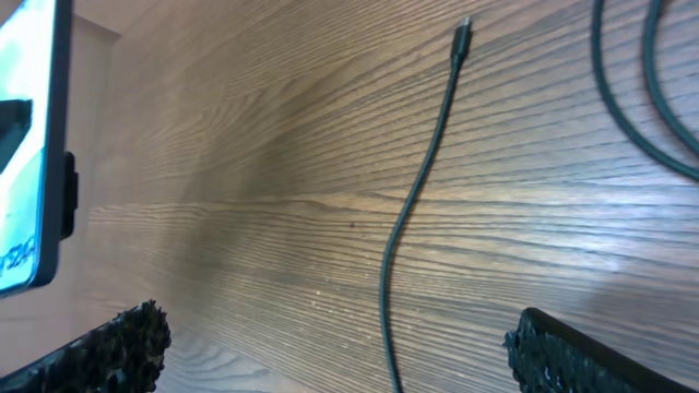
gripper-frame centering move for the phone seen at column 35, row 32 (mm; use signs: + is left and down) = [+174, -72]
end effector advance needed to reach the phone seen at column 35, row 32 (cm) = 14.2
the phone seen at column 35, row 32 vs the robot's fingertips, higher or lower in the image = higher
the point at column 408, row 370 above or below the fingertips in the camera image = below
